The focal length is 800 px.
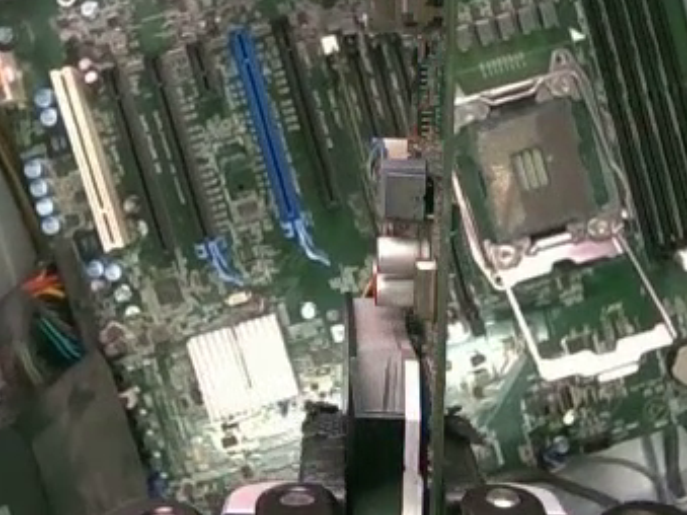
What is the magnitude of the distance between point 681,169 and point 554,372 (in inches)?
4.78

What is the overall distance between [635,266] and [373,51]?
6.06 inches

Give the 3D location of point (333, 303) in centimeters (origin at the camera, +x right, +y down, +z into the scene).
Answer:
(-0.5, 2.1, 38.5)

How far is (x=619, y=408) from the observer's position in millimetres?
398

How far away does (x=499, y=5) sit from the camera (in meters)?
0.367

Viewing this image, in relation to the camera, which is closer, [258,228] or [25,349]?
[25,349]

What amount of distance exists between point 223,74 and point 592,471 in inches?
10.44

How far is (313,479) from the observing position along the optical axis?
0.400 ft

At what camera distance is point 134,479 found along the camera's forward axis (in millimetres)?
360

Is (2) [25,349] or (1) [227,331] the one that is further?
(1) [227,331]

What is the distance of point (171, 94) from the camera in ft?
1.208

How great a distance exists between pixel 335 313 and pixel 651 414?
0.165 metres

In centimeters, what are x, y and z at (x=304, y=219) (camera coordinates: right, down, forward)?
(-1.8, -1.8, 37.8)

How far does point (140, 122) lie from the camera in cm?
37.1

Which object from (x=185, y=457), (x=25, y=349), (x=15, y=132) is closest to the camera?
(x=25, y=349)

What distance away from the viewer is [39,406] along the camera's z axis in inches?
11.40

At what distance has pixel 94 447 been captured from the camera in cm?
32.3

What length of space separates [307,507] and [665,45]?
1.098ft

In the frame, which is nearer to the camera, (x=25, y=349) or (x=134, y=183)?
(x=25, y=349)

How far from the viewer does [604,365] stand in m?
0.340

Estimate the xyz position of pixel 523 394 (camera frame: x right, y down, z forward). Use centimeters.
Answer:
(8.8, 6.6, 39.4)

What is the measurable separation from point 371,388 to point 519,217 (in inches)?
10.32

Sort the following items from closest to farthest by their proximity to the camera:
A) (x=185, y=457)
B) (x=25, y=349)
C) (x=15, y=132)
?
1. (x=25, y=349)
2. (x=15, y=132)
3. (x=185, y=457)
